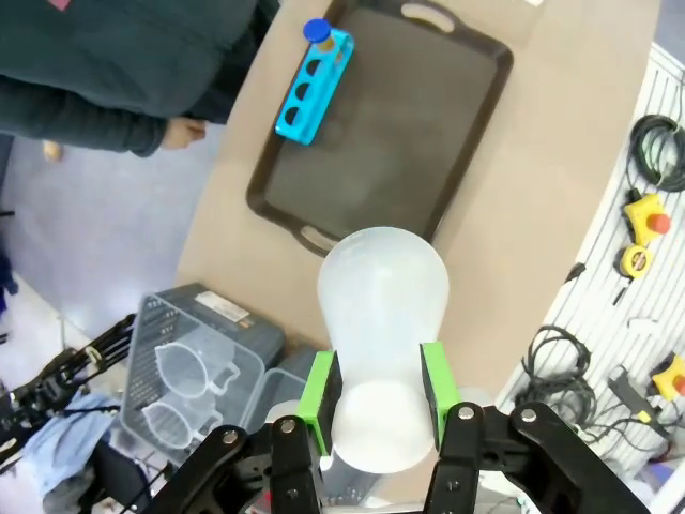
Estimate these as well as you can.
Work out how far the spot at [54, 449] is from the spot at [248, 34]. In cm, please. 187.9 centimeters.
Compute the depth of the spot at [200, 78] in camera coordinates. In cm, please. 58.8 centimeters.
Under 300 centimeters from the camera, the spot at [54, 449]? Yes.
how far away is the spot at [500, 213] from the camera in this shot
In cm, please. 54.5 centimeters.
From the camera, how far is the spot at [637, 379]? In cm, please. 66.3 centimeters.
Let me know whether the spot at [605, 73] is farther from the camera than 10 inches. Yes.
